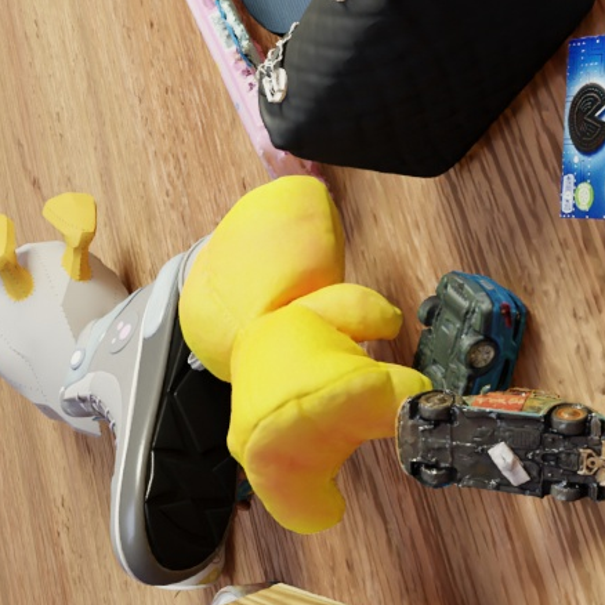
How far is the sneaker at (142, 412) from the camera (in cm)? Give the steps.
Edges: (131, 292), (192, 585)
Real size parallel to the image plane ≈ 20.9 cm
Apparent size = sqrt((192 - 131)^2 + (585 - 292)^2) = 299 px
Focal length ≈ 1270 px
Distance from the camera = focal length * real size / apparent size = 1270 * 20.9 / 299 = 88.8 cm
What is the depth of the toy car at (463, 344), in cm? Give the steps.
Edges: (454, 270), (454, 400)
Real size parallel to the image plane ≈ 6.8 cm
Apparent size = 400 - 270 = 130 px
Distance from the camera = focal length * real size / apparent size = 1270 * 6.8 / 130 = 66.4 cm
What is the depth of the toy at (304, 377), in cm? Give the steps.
Edges: (193, 255), (344, 512)
Real size parallel to the image plane ≈ 16.4 cm
Apparent size = sqrt((344 - 193)^2 + (512 - 255)^2) = 298 px
Distance from the camera = focal length * real size / apparent size = 1270 * 16.4 / 298 = 69.9 cm
